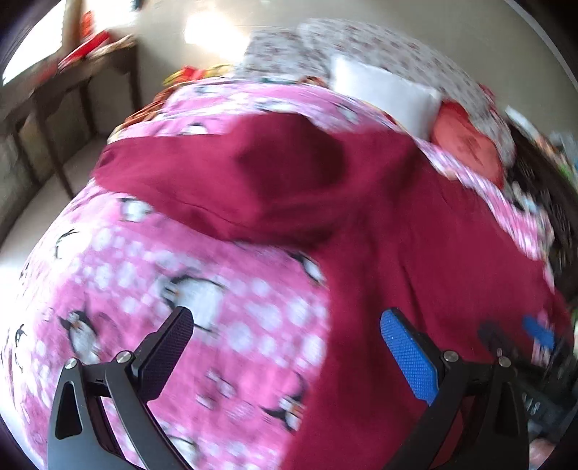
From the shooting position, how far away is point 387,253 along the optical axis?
0.675ft

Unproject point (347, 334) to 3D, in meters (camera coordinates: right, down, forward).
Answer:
(0.046, 0.071, 0.158)

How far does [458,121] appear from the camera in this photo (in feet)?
1.913

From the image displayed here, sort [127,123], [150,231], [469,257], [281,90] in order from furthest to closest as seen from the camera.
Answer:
[127,123] → [281,90] → [469,257] → [150,231]

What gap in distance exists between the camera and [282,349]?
0.160 m

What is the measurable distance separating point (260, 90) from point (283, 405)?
0.423m

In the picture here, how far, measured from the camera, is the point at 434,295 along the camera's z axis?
0.189 m

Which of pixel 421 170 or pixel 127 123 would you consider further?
pixel 127 123

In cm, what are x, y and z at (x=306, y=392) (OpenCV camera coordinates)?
(1.4, 11.3, 14.1)

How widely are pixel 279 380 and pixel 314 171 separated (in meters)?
0.184

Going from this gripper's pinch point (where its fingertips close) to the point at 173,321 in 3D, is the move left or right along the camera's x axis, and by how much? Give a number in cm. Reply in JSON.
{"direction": "left", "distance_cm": 5.1}

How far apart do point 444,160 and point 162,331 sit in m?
0.543

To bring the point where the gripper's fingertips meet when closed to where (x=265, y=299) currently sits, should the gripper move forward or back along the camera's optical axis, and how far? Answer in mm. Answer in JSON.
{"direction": "forward", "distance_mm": 48}

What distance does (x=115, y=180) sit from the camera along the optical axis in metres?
0.216

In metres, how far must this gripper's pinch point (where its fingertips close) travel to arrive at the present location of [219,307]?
0.066

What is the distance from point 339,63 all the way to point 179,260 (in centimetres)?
83.6

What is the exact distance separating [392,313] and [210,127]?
282 millimetres

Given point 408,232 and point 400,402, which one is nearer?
point 400,402

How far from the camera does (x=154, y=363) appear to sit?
0.209ft

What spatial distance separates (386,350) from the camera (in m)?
0.157

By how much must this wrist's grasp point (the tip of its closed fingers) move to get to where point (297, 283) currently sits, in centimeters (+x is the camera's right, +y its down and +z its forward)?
(0.9, 0.1, 6.2)

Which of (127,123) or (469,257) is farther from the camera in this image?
(127,123)

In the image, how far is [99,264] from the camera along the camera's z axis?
145 mm

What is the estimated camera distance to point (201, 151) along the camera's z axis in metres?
0.215

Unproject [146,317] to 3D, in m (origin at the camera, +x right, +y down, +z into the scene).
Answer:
(-0.111, 0.059, 0.142)

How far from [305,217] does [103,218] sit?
0.201 meters

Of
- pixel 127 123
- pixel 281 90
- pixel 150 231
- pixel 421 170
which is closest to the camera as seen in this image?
pixel 150 231
